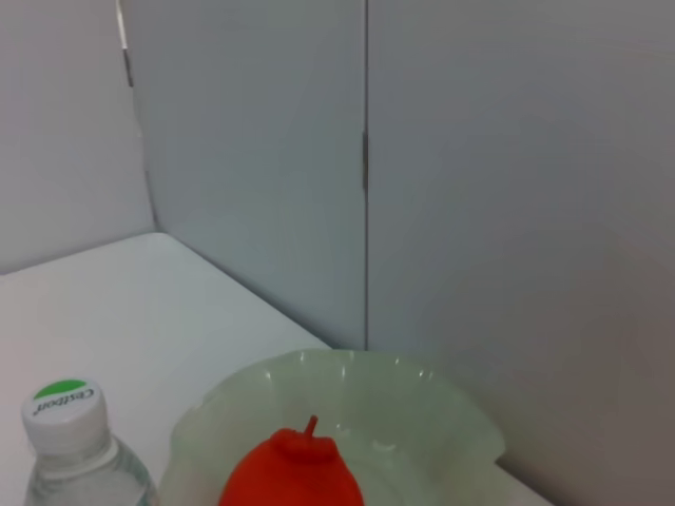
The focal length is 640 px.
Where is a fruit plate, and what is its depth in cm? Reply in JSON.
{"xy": [418, 445], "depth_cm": 46.1}
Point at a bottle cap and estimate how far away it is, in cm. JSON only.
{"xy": [64, 415], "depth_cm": 25.8}
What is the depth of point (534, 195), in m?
0.383
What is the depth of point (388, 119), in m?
0.458
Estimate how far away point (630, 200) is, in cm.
33.9
